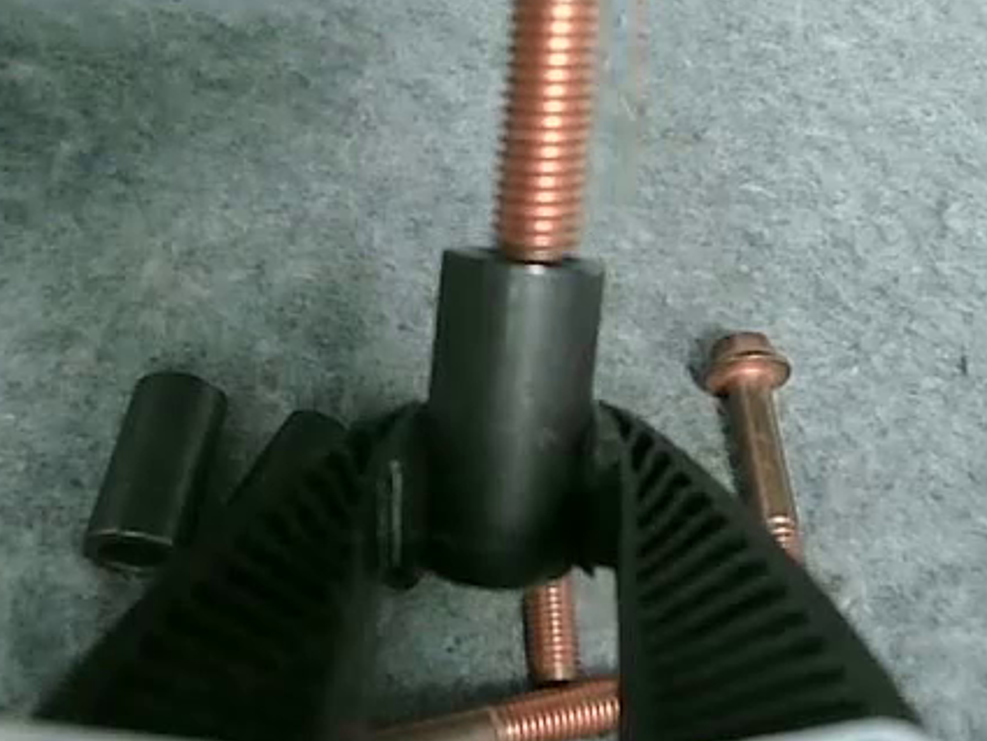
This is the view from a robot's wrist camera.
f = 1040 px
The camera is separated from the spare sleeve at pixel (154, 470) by 7.4 in.
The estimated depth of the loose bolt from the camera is 9.3 in.
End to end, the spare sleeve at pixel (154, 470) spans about 1.4 in.
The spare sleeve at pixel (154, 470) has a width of 0.7 in.
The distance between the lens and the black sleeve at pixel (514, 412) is 4.6 in.
